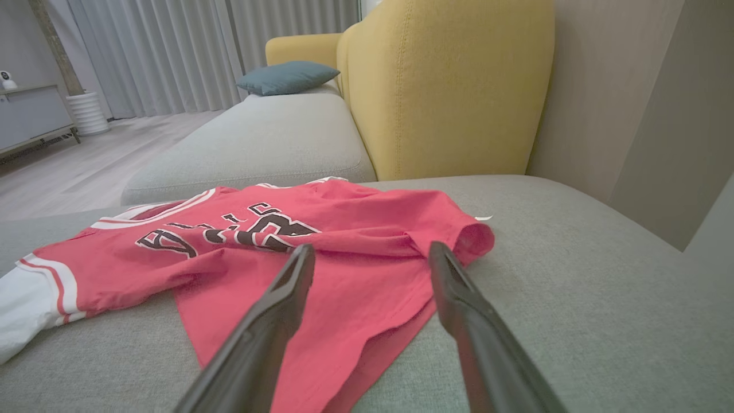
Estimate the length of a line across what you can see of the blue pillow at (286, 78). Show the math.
True size ≈ 56.2 cm
Edges: (241, 88), (335, 68)
Size in pixels = √((335 - 241)² + (88 - 68)²) = 96 px
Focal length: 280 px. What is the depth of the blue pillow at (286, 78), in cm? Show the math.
Depth = focal length × true size / size in pixels = 280 × 56.2 / 96 = 163.9 cm
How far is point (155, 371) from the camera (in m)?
0.180
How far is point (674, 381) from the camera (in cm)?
16.5
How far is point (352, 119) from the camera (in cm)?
103.6
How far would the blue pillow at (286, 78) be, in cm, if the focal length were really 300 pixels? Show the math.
Depth = focal length × true size / size in pixels = 300 × 56.2 / 96 = 175.6 cm
